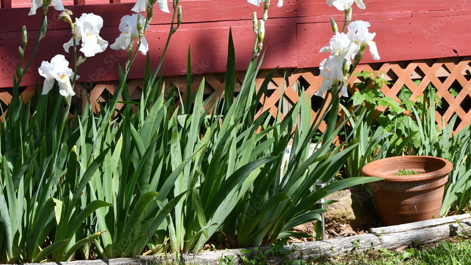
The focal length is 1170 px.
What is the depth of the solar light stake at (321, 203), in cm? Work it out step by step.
Endpoints: (322, 180), (321, 240)
Actual size ~ 25.5 cm
Size in the image = sqrt((322 - 321)**2 + (240 - 180)**2) = 60 px
Depth = focal length * actual size / size in the image = 1170 * 25.5 / 60 = 497.2 cm
